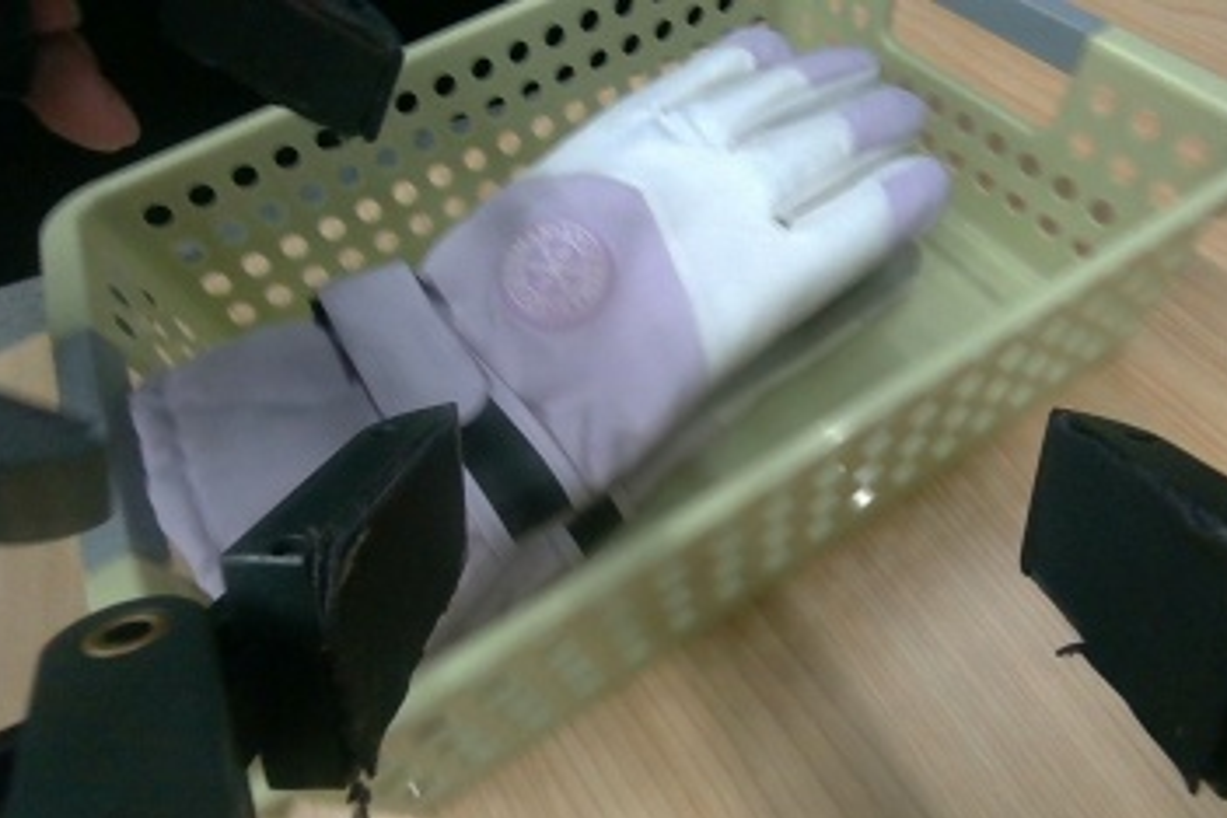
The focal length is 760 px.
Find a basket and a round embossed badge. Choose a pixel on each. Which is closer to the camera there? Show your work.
Basket: at (194, 246), depth ≈ 25.7 cm
Round embossed badge: at (554, 270), depth ≈ 20.3 cm
Compare the depths: 20.3 < 25.7
Closer: round embossed badge
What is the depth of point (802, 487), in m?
0.176
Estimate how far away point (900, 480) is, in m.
0.219
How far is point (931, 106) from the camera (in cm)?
27.9
